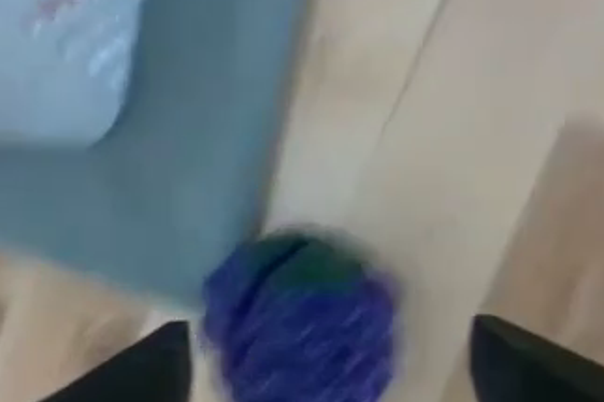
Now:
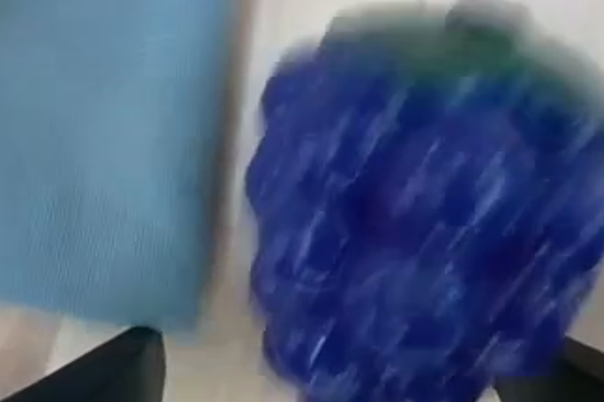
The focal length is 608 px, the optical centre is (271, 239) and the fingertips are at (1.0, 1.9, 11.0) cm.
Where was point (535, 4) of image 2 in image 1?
[441, 149]
